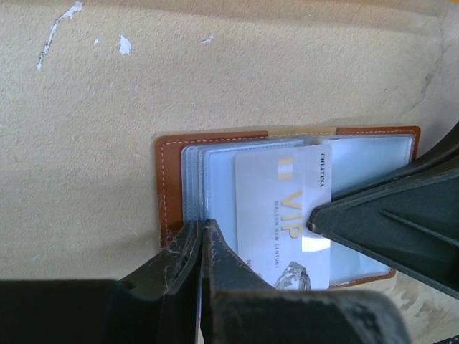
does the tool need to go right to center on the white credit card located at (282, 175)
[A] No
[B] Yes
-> [B] Yes
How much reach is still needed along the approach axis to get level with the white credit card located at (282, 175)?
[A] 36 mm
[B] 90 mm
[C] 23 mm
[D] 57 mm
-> [C] 23 mm
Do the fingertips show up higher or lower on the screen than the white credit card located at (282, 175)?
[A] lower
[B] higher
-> [A] lower
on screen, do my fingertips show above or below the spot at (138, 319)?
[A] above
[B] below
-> [A] above
